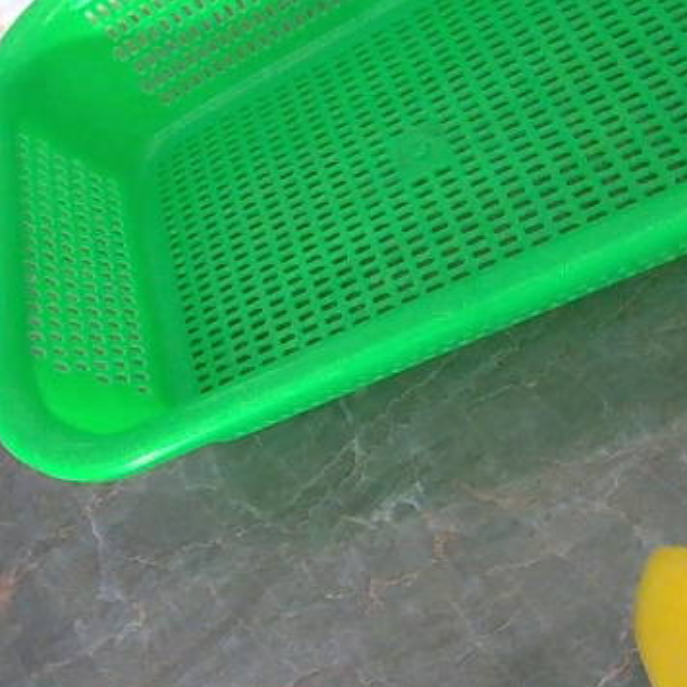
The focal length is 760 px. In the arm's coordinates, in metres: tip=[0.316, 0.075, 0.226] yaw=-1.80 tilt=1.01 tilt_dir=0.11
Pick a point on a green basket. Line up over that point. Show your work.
Green basket: at (383, 101)
Spot straight below the gripper: (544, 645)
Gap right in the image ≈ -0.033 m
Gap up in the image ≈ 0.248 m
Image right, in the arm's axes = (cos(yaw), sin(yaw)) = (cos(-1.80), sin(-1.80)) = (-0.227, -0.974)
Image up, in the arm's axes = (-sin(yaw), cos(yaw)) = (0.974, -0.227)
Move = gap right × image right + gap up × image up = -0.033 × (-0.227, -0.974) + 0.248 × (0.974, -0.227) = (0.249, -0.024) m
Target = tip + move = (0.316, 0.075) + (0.249, -0.024) = (0.565, 0.051) m
Length of the move = √(0.249² + (-0.024)²) = 0.250 m
Lined up before the move (within 0.02 m)? 0.250 ≥ 0.02, so no
